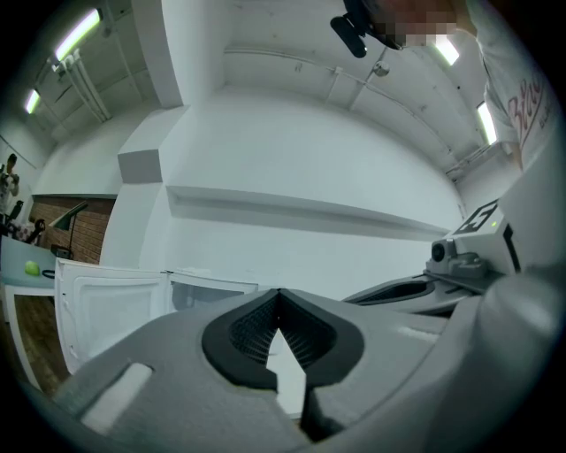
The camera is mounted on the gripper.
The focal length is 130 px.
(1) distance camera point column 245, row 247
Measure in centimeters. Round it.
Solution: That's 81 cm.
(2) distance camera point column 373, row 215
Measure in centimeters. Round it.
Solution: That's 95 cm.
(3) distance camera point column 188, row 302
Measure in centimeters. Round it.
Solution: That's 54 cm.
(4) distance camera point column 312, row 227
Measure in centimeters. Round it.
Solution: That's 92 cm.
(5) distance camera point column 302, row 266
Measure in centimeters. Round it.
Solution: That's 82 cm.
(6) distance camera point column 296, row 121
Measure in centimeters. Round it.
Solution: That's 106 cm.
